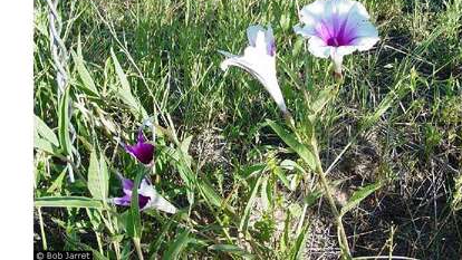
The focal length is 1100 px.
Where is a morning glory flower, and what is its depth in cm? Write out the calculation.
Position in the image: (259, 61)
Edge pixels: (247, 29), (286, 116)
Size in the image = √((286 − 247)² + (116 − 29)²) = 95 px
True size ≈ 8.5 cm
Distance = focal length × true size ÷ size in the image = 1100 × 8.5 ÷ 95 = 98.4 cm
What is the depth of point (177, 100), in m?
1.330
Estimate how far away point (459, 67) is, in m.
1.393
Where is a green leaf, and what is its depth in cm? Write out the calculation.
Position in the image: (64, 123)
Edge pixels: (66, 155), (67, 85)
Size in the image = √((67 − 66)² + (155 − 85)²) = 70 px
True size ≈ 6.3 cm
Distance = focal length × true size ÷ size in the image = 1100 × 6.3 ÷ 70 = 99.0 cm
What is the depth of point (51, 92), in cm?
121.7
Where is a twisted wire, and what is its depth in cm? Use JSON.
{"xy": [54, 6], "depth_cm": 108.9}
